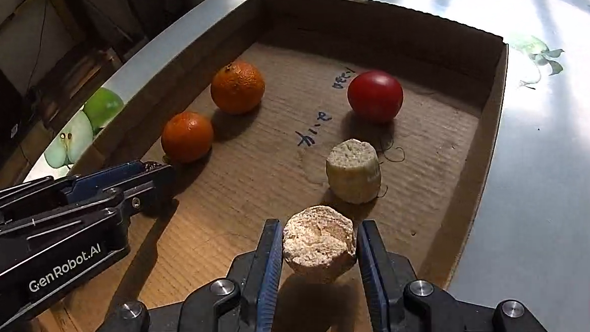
Operator: Going left to right through the image, is the orange located at (236, 89) the first of the orange located at (236, 89) and the red tomato located at (373, 94) you would count?
Robot: yes
Operator: If a vertical crop line were drawn between the red tomato located at (373, 94) and the orange located at (236, 89), which side, left or right, should you keep to retain the orange located at (236, 89)?
Robot: left
